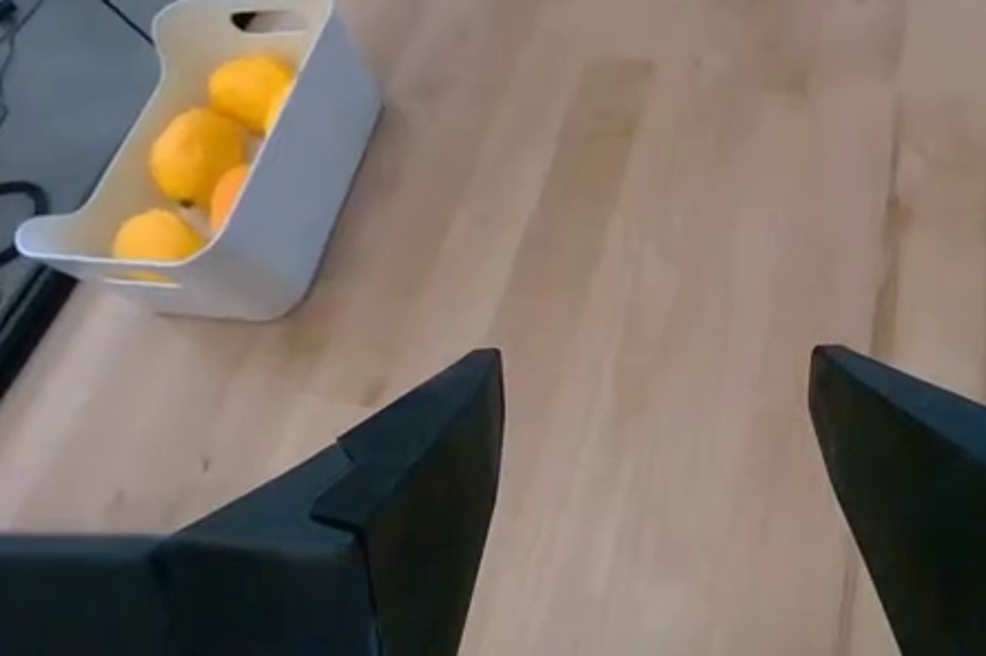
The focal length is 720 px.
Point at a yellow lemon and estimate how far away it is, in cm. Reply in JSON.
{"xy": [198, 147], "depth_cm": 44.6}
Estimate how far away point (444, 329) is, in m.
0.388
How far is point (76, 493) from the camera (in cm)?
39.1
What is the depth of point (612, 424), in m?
0.340
